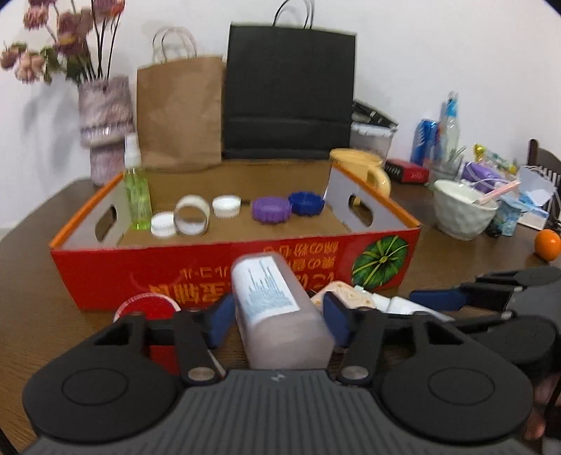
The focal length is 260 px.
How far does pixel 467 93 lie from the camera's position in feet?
1.833

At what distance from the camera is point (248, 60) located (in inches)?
16.41

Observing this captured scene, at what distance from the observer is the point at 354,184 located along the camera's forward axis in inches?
13.44

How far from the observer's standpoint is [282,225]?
354mm

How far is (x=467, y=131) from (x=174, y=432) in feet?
3.014

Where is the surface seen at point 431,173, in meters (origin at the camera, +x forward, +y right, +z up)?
(0.551, 0.372, 0.146)

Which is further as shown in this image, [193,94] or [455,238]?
[193,94]

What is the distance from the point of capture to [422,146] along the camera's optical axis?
0.606 m

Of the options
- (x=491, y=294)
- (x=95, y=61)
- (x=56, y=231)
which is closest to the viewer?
(x=491, y=294)

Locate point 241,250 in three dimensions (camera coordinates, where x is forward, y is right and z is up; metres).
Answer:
(0.187, -0.027, -0.012)

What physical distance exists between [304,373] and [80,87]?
62.4cm

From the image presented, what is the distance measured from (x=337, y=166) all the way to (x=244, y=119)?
21.1 cm

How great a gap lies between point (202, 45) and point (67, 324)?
0.591 m

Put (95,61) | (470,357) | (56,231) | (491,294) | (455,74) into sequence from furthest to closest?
1. (455,74)
2. (95,61)
3. (56,231)
4. (491,294)
5. (470,357)

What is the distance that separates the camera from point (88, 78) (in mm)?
370

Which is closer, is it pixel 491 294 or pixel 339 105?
pixel 491 294

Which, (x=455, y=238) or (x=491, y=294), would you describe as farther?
(x=455, y=238)

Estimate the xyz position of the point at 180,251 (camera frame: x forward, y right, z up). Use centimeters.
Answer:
(17.6, -7.0, -1.3)

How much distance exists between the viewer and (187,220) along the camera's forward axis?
31.1 centimetres

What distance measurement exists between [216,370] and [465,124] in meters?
0.892

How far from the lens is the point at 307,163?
403 mm

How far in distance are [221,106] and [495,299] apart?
53.7 cm

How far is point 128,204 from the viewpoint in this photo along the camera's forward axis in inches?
12.31
